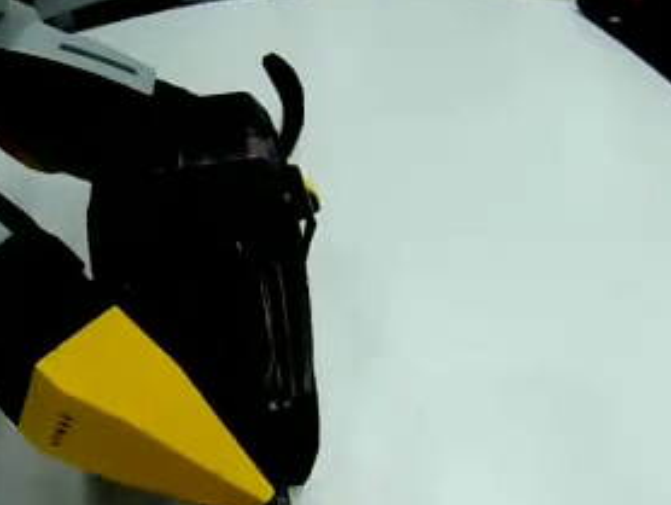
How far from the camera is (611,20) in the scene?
42.0 cm

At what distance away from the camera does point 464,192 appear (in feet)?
0.72

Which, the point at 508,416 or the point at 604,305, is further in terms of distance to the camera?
the point at 604,305

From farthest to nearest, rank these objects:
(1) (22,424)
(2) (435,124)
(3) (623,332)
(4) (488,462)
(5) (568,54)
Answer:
(5) (568,54) → (2) (435,124) → (3) (623,332) → (4) (488,462) → (1) (22,424)

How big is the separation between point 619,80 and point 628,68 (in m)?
0.04

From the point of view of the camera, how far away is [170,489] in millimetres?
88

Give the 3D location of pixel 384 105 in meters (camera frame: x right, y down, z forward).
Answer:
(0.028, -0.079, 0.266)

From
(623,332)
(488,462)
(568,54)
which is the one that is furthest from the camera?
(568,54)

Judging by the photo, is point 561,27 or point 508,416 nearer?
point 508,416

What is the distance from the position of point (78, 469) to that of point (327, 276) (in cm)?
10.9

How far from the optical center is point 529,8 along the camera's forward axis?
40.8cm

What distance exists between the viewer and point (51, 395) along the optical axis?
0.08 m

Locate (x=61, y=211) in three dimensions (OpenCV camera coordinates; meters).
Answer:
(-0.139, -0.024, 0.235)

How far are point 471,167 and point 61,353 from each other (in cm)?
19.7

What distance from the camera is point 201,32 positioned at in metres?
0.39

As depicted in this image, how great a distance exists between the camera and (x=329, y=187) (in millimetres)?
218

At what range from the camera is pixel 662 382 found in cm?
16.0

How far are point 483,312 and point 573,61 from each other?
0.26 metres

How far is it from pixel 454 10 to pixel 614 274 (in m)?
0.29

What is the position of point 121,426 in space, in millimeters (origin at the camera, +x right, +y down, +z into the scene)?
(-37, 30, 81)

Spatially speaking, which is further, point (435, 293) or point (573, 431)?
point (435, 293)

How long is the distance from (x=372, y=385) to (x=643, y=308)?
0.12 metres

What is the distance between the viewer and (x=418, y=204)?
21.3cm
